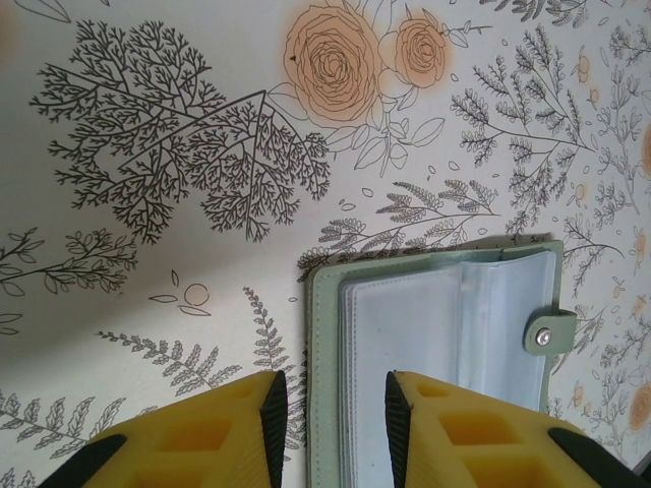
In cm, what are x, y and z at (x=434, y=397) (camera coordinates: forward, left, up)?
(7.4, -2.0, -2.9)

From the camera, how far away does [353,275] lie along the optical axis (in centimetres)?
14.6

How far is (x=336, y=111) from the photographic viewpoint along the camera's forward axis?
14.1 cm

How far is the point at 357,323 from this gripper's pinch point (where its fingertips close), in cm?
5.2

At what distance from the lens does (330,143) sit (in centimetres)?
14.1

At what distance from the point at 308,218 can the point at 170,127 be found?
5.3 centimetres

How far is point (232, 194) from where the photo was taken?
0.411ft

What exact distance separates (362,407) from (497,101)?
0.148 metres

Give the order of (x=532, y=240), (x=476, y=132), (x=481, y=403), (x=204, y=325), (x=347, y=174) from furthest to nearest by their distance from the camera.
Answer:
(x=532, y=240), (x=476, y=132), (x=347, y=174), (x=204, y=325), (x=481, y=403)

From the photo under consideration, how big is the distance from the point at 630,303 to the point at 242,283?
0.288 meters

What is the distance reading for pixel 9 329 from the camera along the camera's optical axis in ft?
0.328

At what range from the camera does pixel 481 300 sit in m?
0.179

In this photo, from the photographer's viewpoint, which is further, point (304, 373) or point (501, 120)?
point (501, 120)

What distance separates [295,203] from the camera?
0.448 feet

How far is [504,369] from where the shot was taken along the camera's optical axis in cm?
19.4

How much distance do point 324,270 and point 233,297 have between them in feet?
0.106

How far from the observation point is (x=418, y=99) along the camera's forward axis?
159 mm

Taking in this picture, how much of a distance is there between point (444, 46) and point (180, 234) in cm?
12.9

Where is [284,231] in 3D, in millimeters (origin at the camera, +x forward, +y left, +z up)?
(136, 15, 5)

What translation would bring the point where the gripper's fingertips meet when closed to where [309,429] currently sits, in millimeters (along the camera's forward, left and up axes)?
(54, 9, -35)

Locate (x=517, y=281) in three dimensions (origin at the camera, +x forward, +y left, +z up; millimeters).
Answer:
(186, -89, -17)

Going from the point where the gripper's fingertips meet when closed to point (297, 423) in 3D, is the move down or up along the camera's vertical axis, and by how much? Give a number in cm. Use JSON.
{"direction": "down", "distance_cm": 3.3}

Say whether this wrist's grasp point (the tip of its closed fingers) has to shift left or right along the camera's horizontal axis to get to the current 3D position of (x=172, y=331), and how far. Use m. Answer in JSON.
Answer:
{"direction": "left", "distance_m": 0.050}

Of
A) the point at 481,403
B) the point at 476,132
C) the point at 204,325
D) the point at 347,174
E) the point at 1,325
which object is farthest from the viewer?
the point at 476,132

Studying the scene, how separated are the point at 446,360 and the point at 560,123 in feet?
0.470

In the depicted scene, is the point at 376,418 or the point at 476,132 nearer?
the point at 376,418

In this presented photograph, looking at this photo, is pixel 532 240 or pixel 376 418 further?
pixel 532 240
